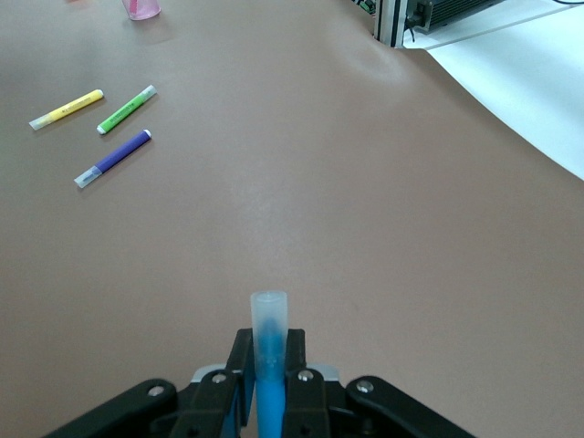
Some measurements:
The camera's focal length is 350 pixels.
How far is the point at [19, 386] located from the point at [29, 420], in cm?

Straight line: 3.8 cm.

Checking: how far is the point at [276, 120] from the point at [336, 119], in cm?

I'd say 9.3 cm.

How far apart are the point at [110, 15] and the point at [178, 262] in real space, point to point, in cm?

Looks like 82.8 cm.

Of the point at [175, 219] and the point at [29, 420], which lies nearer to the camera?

That's the point at [29, 420].

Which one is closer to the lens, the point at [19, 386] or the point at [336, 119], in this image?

The point at [19, 386] is in front.

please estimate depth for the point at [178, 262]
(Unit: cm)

About 40.6 cm.

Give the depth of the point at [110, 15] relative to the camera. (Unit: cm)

Depth: 89.7 cm.

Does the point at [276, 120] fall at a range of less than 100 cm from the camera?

yes

